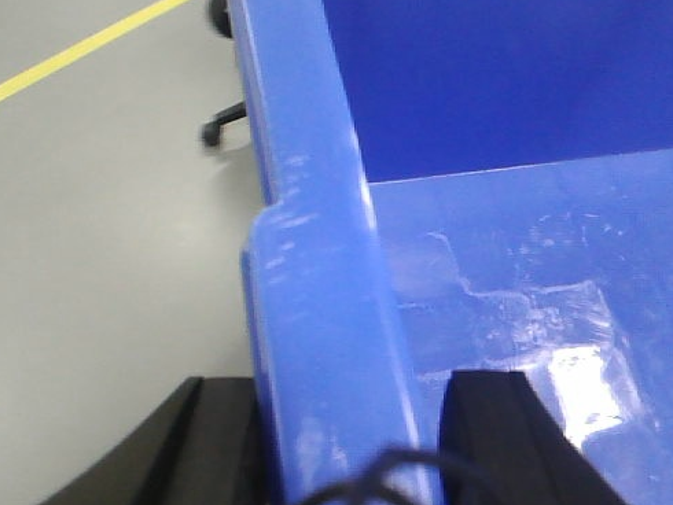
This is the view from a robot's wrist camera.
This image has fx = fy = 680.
From the viewpoint of this photo, the point at (x=429, y=161) is 31.7 centimetres away.
The camera's distance to the point at (x=275, y=328) comes out to 11.2 centimetres.
Of the pair the point at (x=397, y=320) and the point at (x=25, y=268), the one farther out is the point at (x=25, y=268).
The distance of the point at (x=275, y=328) from the point at (x=397, y=320) is about 2.1 centimetres.
The point at (x=117, y=268) has a depth from the camera of 143.2 centimetres.
Looking at the point at (x=66, y=132) and the point at (x=254, y=272), what sits nearer the lens is the point at (x=254, y=272).
Going straight from the point at (x=254, y=272) to the point at (x=66, y=132) covers 134.2 centimetres.
